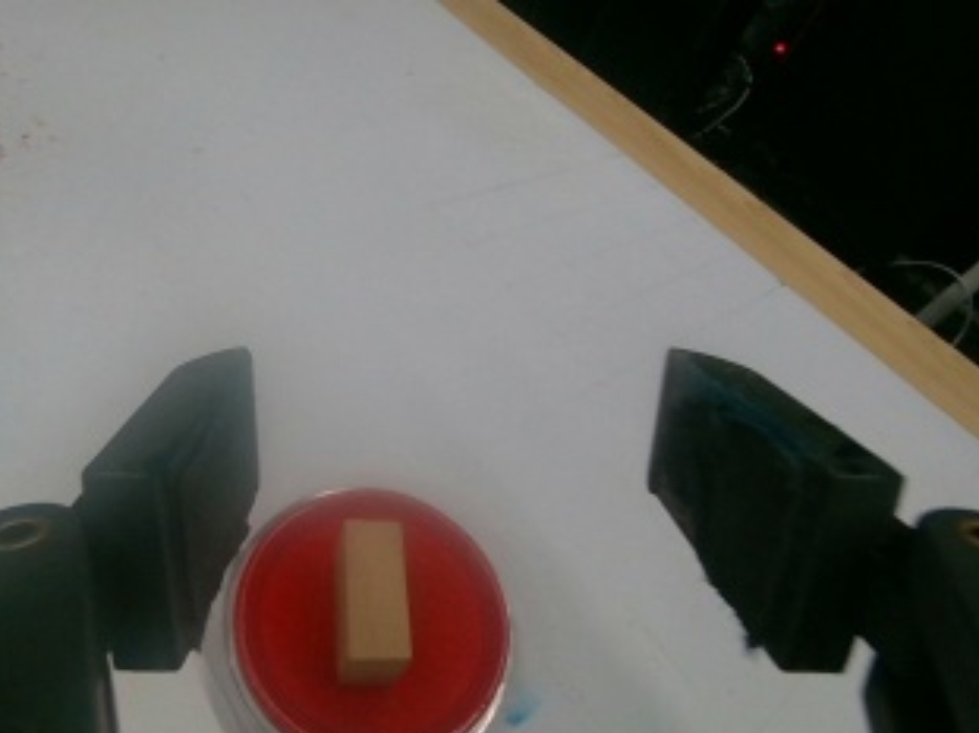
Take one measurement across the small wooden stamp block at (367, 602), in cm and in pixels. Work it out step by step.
Physical size ≈ 1.7 cm
Edges: (338, 602), (407, 602)
Apparent size = 407 − 338 = 69 px
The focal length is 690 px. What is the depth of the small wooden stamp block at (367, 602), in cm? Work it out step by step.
Depth = focal length × physical size ÷ apparent size = 690 × 1.7 ÷ 69 = 17.0 cm
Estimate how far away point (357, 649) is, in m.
0.155
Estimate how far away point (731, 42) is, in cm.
164.0
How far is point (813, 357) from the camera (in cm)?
32.9
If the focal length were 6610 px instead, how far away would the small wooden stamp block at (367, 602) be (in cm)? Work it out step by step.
Depth = focal length × physical size ÷ apparent size = 6610 × 1.7 ÷ 69 = 162.9 cm
